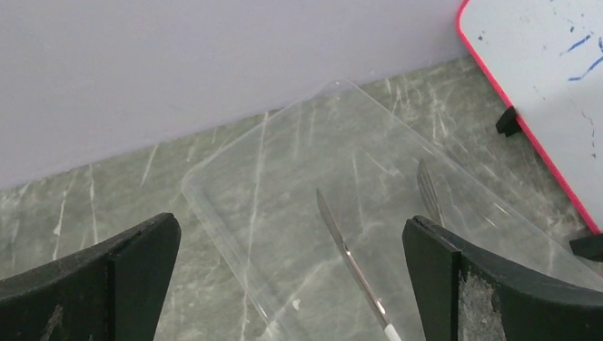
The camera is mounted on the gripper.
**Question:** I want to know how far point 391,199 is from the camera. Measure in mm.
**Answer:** 411 mm

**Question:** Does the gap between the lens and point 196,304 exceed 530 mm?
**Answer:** nope

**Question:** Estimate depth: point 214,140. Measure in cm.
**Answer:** 50.4 cm

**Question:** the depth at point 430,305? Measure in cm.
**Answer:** 11.8 cm

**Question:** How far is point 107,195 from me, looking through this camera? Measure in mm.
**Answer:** 483 mm

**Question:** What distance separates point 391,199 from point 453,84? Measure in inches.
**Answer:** 7.2 in

